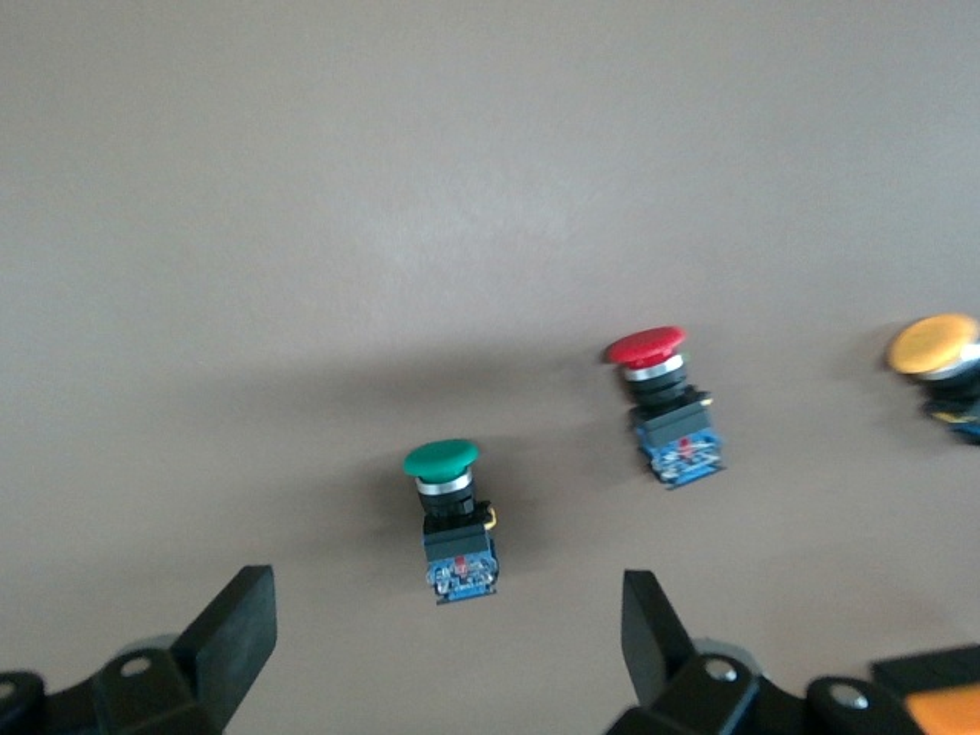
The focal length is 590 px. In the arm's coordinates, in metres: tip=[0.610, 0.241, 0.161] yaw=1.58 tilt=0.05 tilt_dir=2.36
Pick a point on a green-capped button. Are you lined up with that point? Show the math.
Green-capped button: pixel (437, 463)
Where the gripper would land: (461, 465)
Error right in the picture: about -0.012 m
Error up in the picture: about 0.001 m
Picture right, in the arm's axes = (cos(yaw), sin(yaw)) = (cos(1.58), sin(1.58)) = (-0.009, 1.000)
Picture up, in the arm's axes = (-sin(yaw), cos(yaw)) = (-1.000, -0.009)
Move = error right * picture right + error up * picture up = -0.012 * (-0.009, 1.000) + 0.001 * (-1.000, -0.009) = (-0.001, -0.012) m
New position = tip + move = (0.610, 0.241) + (-0.001, -0.012) = (0.609, 0.229) m
Distance to move = sqrt((-0.001)^2 + (-0.012)^2) = 0.012 m
Lined up (within 0.02 m)? 0.012 < 0.02, so yes
